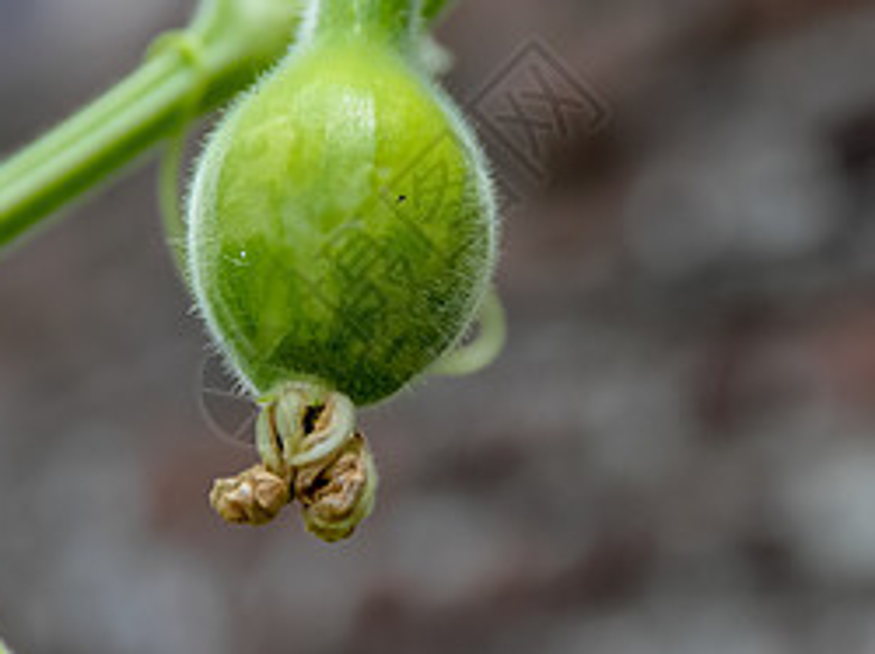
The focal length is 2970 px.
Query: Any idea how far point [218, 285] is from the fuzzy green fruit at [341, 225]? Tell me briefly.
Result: Going straight from point [218, 285] to the fuzzy green fruit at [341, 225] covers 1.8 centimetres.
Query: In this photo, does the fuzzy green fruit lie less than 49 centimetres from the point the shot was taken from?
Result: Yep.
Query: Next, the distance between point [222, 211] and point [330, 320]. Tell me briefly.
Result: distance from point [222, 211] to point [330, 320] is roughly 2.1 centimetres
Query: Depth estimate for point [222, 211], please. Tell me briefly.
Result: The distance between the lens and point [222, 211] is 35.0 centimetres.
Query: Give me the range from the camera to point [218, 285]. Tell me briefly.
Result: In this image, the depth of point [218, 285] is roughly 34.8 centimetres.
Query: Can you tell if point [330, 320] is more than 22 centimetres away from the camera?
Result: Yep.
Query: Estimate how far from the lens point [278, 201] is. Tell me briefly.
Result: Point [278, 201] lies at roughly 34.4 centimetres from the camera.
